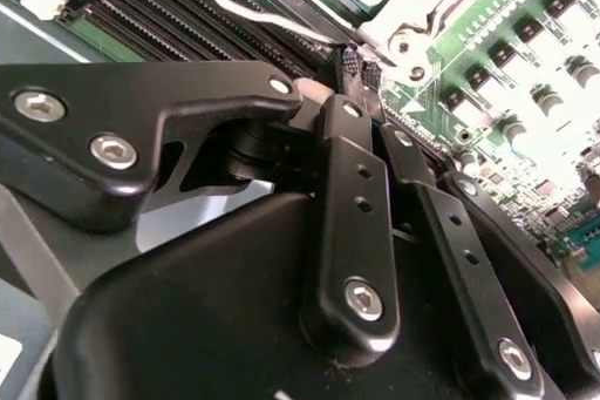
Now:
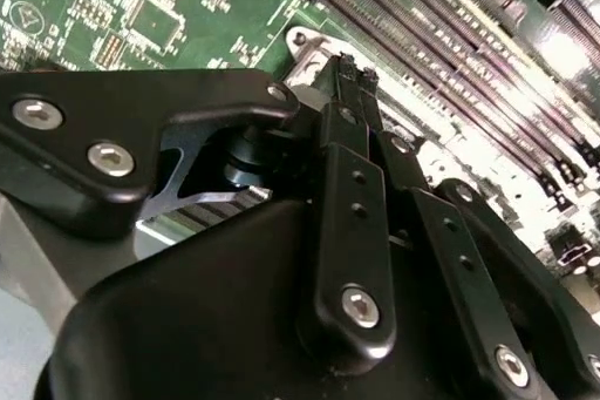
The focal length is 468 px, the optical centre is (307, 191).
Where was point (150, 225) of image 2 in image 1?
[75, 48]
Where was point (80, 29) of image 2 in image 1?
out of view
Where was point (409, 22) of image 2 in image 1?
out of view
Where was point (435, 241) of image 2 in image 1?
on the gripper
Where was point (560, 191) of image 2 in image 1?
out of view
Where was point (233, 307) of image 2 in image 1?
on the gripper
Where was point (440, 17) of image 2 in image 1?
out of view
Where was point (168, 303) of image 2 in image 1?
on the gripper
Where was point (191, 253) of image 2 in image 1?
on the gripper
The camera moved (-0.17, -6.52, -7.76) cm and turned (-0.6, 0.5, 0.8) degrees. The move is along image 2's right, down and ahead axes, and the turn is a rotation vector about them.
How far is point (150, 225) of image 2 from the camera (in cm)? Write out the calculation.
Match in image 1: (75, 48)
Lens distortion: small
Corrected for the turn = (75, 48) rotated by (0.6, -0.5, -0.8) degrees = (67, 45)
Disparity in y = 45 - 225 = -180 px
Pixels from centre = 45 - 191 = -146 px
Depth = (focal length * move down - pixels from centre * move ahead) / disparity = (468 * (-6.52) - (-146) * (-7.76)) / (-180) = (-3051.36 - 1132.96) / (-180) = -4184.32 / (-180) = 23.2 cm
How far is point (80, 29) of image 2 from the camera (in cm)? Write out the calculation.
Match in image 1: out of view, so can't triangulate
Depth by eye ~ 17.4 cm
